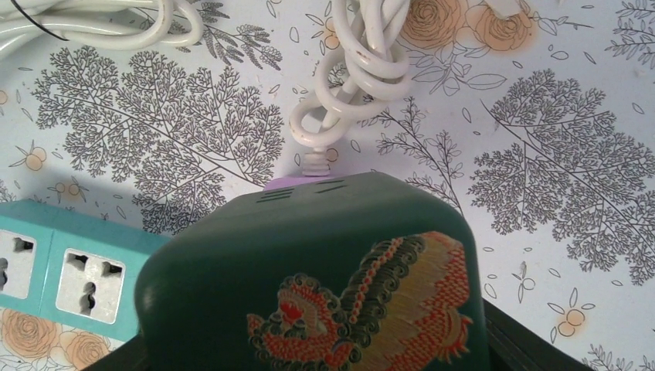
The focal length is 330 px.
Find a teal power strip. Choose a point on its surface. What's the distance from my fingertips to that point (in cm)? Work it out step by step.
Where the fingertips would meet: at (335, 306), depth ≈ 9.5 cm
Teal power strip: at (73, 256), depth ≈ 17.2 cm
Ahead = object depth - fingertip depth = 17.2 - 9.5 = 7.7 cm
Right of the fingertips ≈ -13.5 cm
Down from the fingertips ≈ 0.2 cm
Distance = √(ahead² + right² + down²) = √(7.7² + (-13.5)² + 0.2²) = 15.5 cm
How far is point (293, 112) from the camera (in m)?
0.177
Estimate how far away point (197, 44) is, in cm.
18.9
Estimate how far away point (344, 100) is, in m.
0.163
